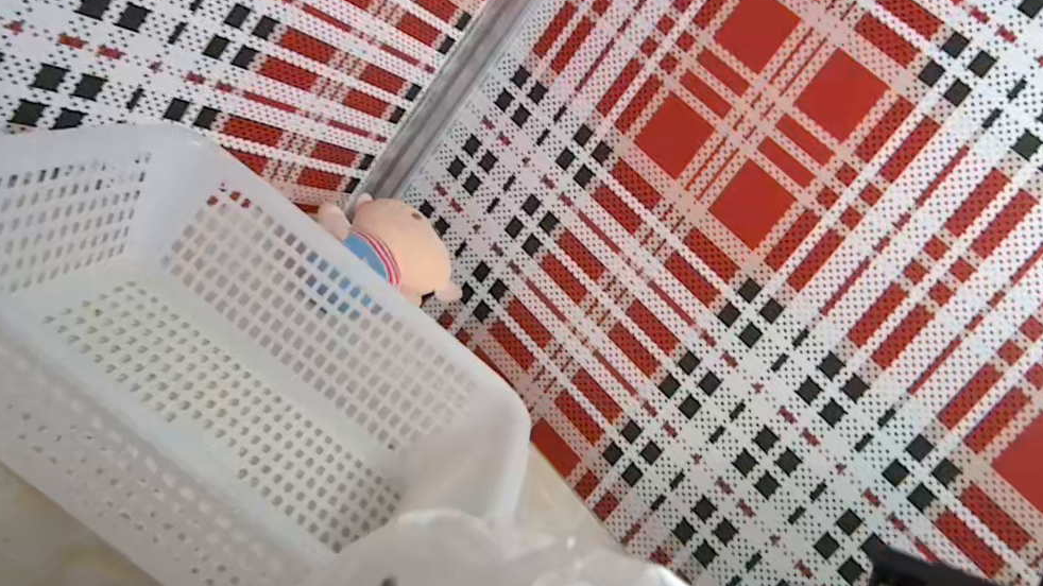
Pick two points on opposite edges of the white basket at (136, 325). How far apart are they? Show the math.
Real size ≈ 24.7 cm
Opposite edges: (63, 507), (294, 207)
Apparent size = √((294 − 63)² + (507 − 207)²) = 379 px
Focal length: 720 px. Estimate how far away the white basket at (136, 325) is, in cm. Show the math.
Distance = focal length × real size / apparent size = 720 × 24.7 / 379 = 46.9 cm
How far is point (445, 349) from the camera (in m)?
0.572
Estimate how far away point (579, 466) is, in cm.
83.6
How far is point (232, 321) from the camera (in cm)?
56.0
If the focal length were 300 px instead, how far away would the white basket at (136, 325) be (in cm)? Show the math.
Distance = focal length × real size / apparent size = 300 × 24.7 / 379 = 19.6 cm
